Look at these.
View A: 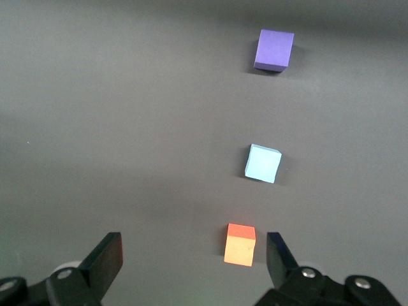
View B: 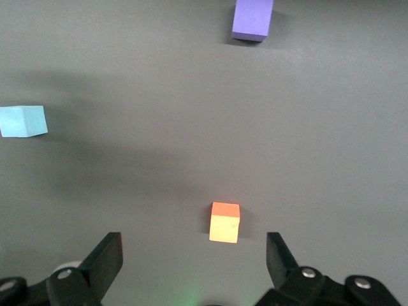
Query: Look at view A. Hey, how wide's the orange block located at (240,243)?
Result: I'd put it at 6.1 centimeters.
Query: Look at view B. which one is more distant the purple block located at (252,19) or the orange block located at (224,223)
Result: The orange block is the more distant one.
